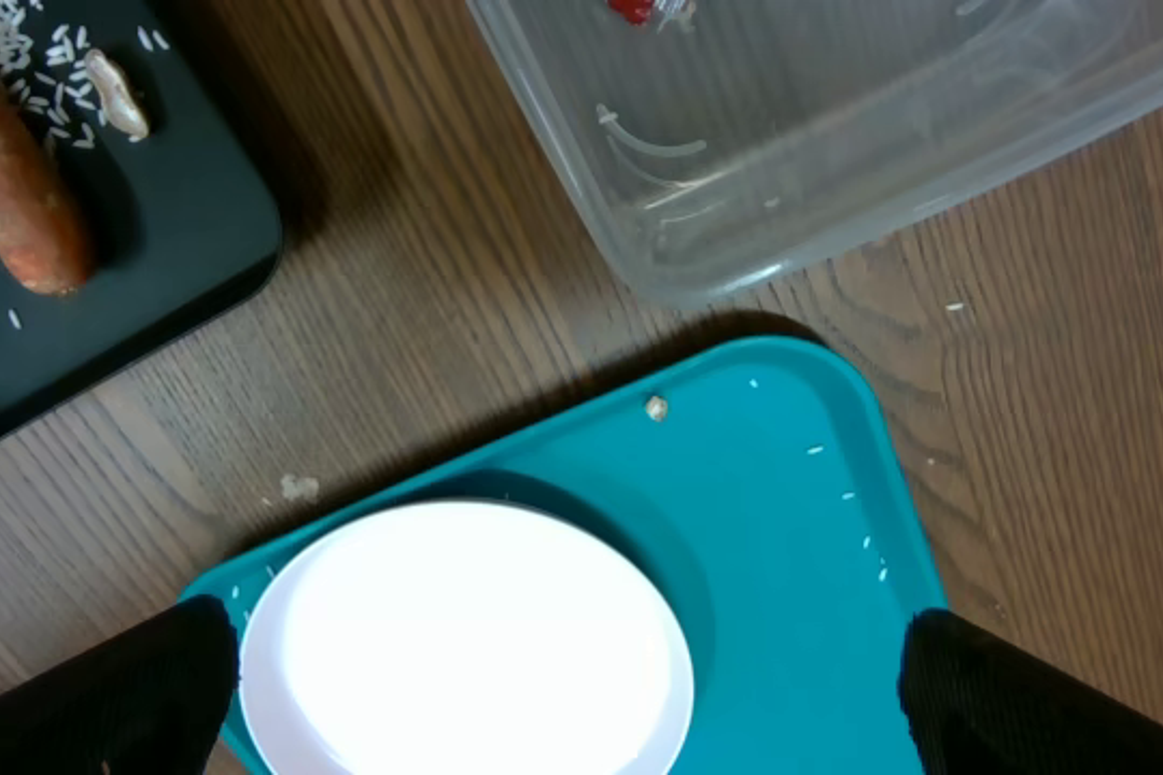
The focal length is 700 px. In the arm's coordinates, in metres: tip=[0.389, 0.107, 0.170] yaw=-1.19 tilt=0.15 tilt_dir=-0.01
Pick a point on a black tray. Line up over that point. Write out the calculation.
Black tray: at (173, 194)
Going straight down, the gripper lands at: (545, 332)
Offset right in the image: about -0.128 m
Offset up in the image: about 0.049 m
Image right, in the arm's axes = (cos(yaw), sin(yaw)) = (cos(-1.19), sin(-1.19)) = (0.372, -0.928)
Image up, in the arm's axes = (-sin(yaw), cos(yaw)) = (0.928, 0.372)
Move = offset right * image right + offset up * image up = -0.128 * (0.372, -0.928) + 0.049 * (0.928, 0.372) = (-0.002, 0.137) m
New position = tip + move = (0.389, 0.107) + (-0.002, 0.137) = (0.387, 0.244) m
Distance to move = sqrt((-0.002)^2 + 0.137^2) = 0.137 m
Lined up before the move (within 0.02 m)? 0.137 >= 0.02, so no
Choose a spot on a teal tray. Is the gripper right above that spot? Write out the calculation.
Teal tray: at (744, 494)
Going straight down, the gripper lands at: (545, 332)
Offset right in the image: about 0.080 m
Offset up in the image: about -0.067 m
Image right, in the arm's axes = (cos(yaw), sin(yaw)) = (cos(-1.19), sin(-1.19)) = (0.372, -0.928)
Image up, in the arm's axes = (-sin(yaw), cos(yaw)) = (0.928, 0.372)
Move = offset right * image right + offset up * image up = 0.080 * (0.372, -0.928) + (-0.067) * (0.928, 0.372) = (-0.032, -0.099) m
New position = tip + move = (0.389, 0.107) + (-0.032, -0.099) = (0.357, 0.008) m
Distance to move = sqrt((-0.032)^2 + (-0.099)^2) = 0.104 m
Lined up (within 0.02 m)? 0.104 >= 0.02, so no
